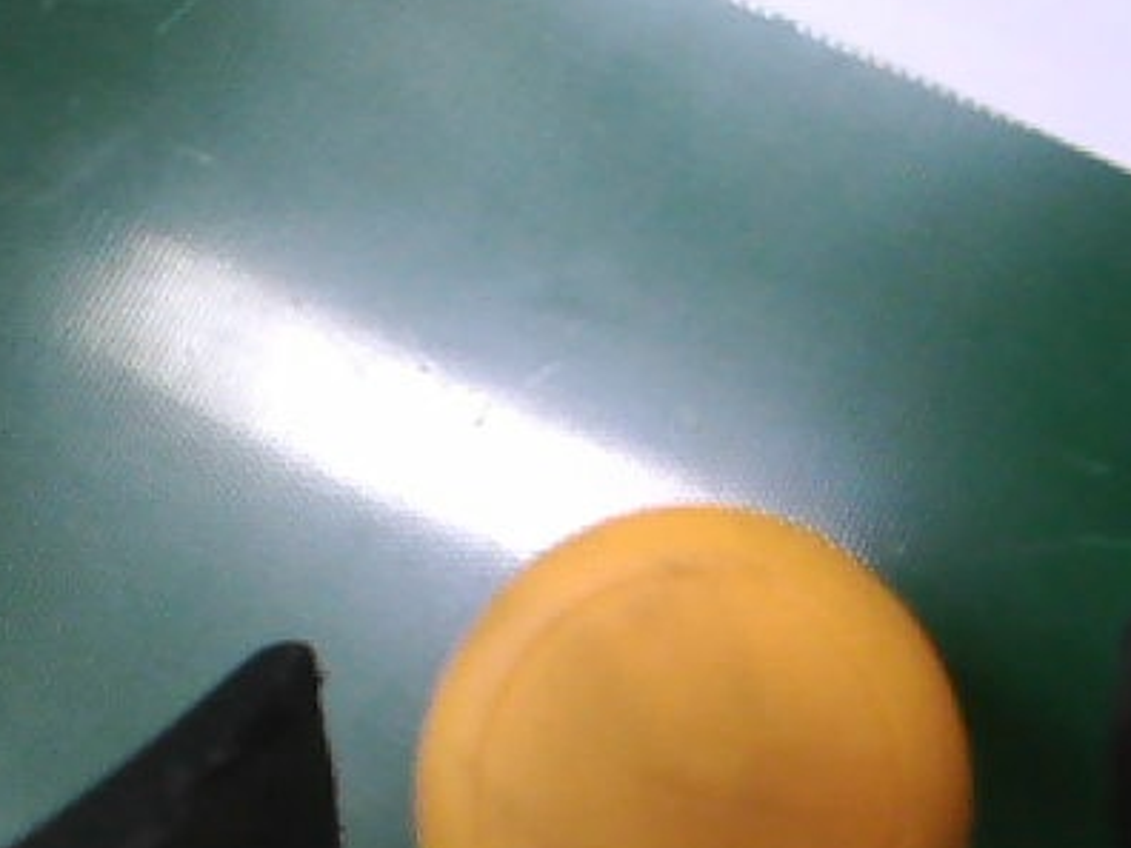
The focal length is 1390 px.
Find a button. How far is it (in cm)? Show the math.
Location: (695, 780)
Opposite edges: (418, 789), (972, 789)
Size in pixels = 972 − 418 = 554 px
Actual size ≈ 4.4 cm
Depth = focal length × actual size / size in pixels = 1390 × 4.4 / 554 = 11.0 cm
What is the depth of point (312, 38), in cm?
18.0
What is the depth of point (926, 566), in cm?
16.5
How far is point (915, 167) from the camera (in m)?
0.174
